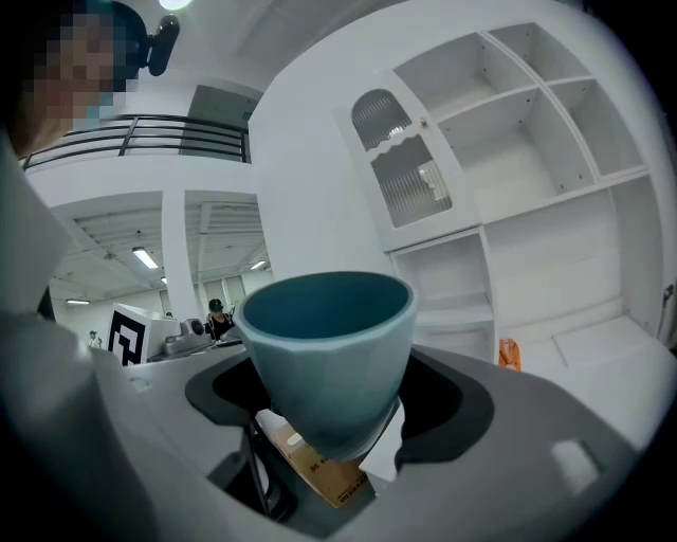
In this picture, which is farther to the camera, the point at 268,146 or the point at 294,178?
the point at 268,146

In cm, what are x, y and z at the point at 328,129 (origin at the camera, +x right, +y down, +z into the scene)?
(-6.5, -88.4, 81.8)

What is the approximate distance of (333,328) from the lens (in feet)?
0.313

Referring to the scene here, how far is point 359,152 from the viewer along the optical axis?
0.475 metres

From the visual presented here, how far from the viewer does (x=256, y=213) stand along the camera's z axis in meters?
2.344

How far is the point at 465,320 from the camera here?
0.370m

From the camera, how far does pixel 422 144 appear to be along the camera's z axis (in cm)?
35.1

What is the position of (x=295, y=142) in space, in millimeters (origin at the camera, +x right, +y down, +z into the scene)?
(-338, -999, 1037)

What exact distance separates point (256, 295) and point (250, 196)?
1984mm

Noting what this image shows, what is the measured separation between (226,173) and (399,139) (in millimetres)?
1834

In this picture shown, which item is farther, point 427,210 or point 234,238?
point 234,238

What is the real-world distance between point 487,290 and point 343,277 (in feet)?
1.933

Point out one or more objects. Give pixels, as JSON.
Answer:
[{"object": "blue-grey ceramic cup", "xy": [326, 350]}]

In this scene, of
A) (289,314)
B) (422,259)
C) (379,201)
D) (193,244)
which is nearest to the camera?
(289,314)

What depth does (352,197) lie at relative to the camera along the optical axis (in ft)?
2.666

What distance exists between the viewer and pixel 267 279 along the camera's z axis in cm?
518.8

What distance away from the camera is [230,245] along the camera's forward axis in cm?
342.0

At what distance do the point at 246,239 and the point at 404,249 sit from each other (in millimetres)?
3835
